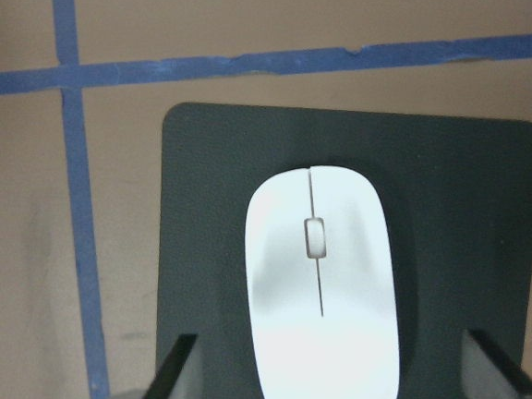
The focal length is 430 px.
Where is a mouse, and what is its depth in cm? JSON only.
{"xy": [319, 256], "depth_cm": 17.5}
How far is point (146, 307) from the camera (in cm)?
19.6
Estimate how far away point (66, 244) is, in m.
0.196
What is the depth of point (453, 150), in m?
0.183
